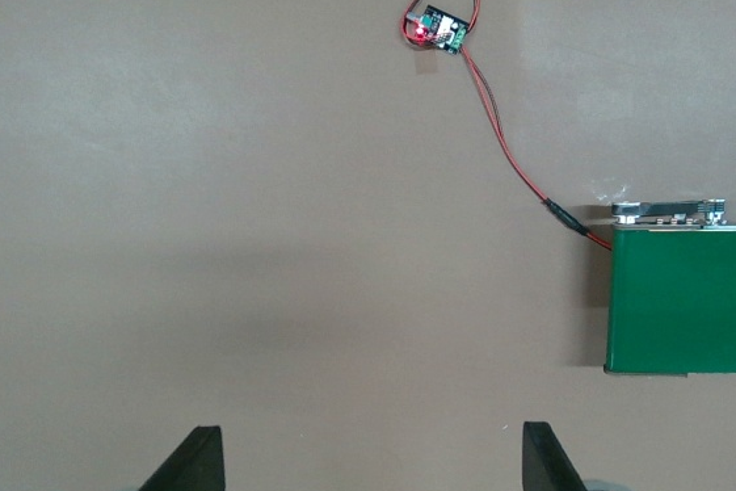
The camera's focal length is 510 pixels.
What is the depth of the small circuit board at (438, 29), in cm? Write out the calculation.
Actual size ≈ 5.7 cm
Edges: (414, 18), (463, 40)
Apparent size = √((463 − 414)² + (40 − 18)²) = 54 px
Distance = focal length × actual size ÷ apparent size = 510 × 5.7 ÷ 54 = 53.8 cm
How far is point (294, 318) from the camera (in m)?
0.606
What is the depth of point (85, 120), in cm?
57.9
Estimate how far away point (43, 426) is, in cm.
64.8
